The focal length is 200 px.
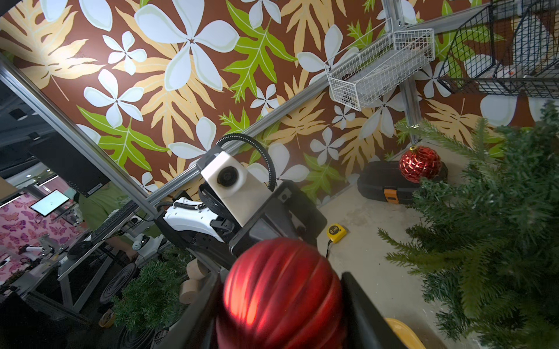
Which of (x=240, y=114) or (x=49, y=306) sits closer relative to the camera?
(x=240, y=114)

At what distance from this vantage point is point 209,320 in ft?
0.219

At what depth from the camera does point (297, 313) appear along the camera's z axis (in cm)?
6.7

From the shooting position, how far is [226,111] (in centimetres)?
64.4

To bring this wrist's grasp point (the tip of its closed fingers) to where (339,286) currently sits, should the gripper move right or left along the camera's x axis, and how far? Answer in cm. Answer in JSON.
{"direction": "right", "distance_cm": 2.3}

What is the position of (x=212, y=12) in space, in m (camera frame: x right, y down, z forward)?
(-0.183, -0.416, 0.540)

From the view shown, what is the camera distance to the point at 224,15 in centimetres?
54.9

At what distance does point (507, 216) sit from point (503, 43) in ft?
1.568

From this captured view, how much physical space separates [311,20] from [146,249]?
1.418 meters

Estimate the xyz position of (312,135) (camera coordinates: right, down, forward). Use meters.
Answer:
(0.132, -0.136, 0.755)

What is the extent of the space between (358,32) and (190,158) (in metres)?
0.690

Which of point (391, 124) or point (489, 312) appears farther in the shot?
point (391, 124)

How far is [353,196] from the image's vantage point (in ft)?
2.532

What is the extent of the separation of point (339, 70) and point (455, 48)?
31.1 centimetres

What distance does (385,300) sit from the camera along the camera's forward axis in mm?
476

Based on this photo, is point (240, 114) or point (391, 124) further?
point (391, 124)

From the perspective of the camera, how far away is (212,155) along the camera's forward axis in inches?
7.62

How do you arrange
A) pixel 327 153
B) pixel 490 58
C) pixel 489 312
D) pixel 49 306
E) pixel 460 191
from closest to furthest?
1. pixel 460 191
2. pixel 489 312
3. pixel 490 58
4. pixel 327 153
5. pixel 49 306

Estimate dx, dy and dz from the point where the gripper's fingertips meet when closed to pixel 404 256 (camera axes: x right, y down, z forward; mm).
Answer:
(144, 37, 128)

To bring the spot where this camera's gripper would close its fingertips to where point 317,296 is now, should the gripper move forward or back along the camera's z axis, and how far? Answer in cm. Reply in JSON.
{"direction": "back", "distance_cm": 2.5}

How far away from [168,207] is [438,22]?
2.745ft

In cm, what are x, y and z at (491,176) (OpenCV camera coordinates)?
(24.8, 0.3, 22.8)

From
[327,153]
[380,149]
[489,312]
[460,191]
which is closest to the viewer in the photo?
[460,191]

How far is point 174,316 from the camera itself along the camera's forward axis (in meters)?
0.752

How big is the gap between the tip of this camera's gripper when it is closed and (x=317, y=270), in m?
0.029

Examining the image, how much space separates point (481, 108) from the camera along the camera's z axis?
0.576 meters

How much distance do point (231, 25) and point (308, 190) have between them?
1.991 feet
